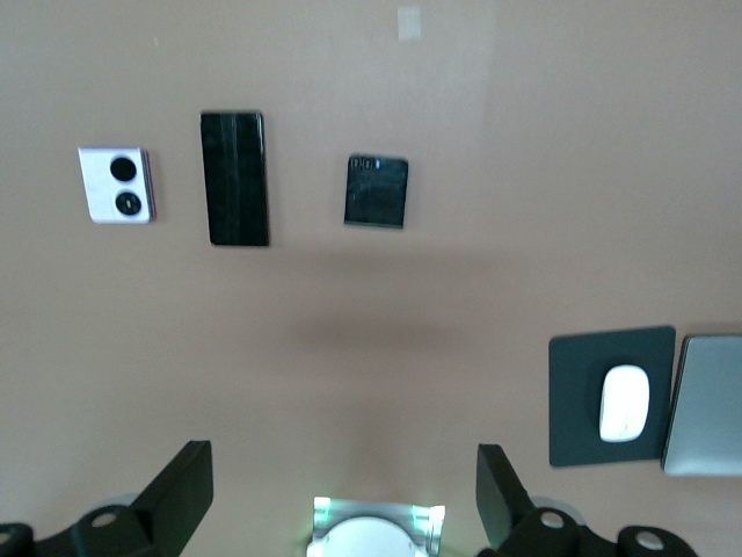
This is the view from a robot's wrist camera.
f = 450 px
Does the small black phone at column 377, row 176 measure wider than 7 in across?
no
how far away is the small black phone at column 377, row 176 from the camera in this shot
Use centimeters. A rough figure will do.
I'd estimate 52 cm.
